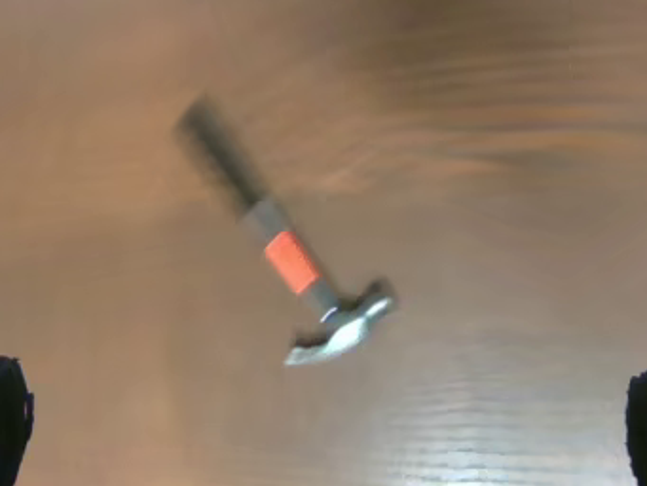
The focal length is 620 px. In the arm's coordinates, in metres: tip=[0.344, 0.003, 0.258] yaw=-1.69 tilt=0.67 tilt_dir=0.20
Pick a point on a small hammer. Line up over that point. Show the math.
Small hammer: pixel (350, 317)
Spot straight below the gripper: (442, 318)
Gap right in the picture: about -0.053 m
Gap up in the picture: about 0.000 m
Picture right, in the arm's axes = (cos(yaw), sin(yaw)) = (cos(-1.69), sin(-1.69)) = (-0.119, -0.993)
Picture up, in the arm's axes = (-sin(yaw), cos(yaw)) = (0.993, -0.119)
Move = gap right * picture right + gap up * picture up = -0.053 * (-0.119, -0.993) + 0.000 * (0.993, -0.119) = (0.006, 0.053) m
Target = tip + move = (0.344, 0.003) + (0.006, 0.053) = (0.350, 0.056) m
Length of the move = sqrt(0.006^2 + 0.053^2) = 0.053 m
Already lined up (within 0.02 m)? 0.053 >= 0.02, so no
